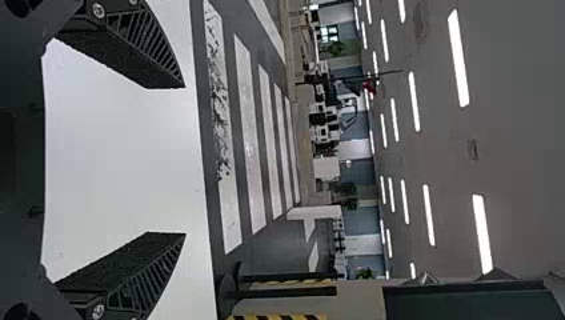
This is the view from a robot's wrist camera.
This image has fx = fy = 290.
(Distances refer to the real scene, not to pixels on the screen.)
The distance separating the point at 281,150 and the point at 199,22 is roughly 290 centimetres.
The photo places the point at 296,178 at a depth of 632 centimetres.
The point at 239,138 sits 305 centimetres from the camera.
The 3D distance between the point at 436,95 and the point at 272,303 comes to 425 centimetres.
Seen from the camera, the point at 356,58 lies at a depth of 1312 centimetres.
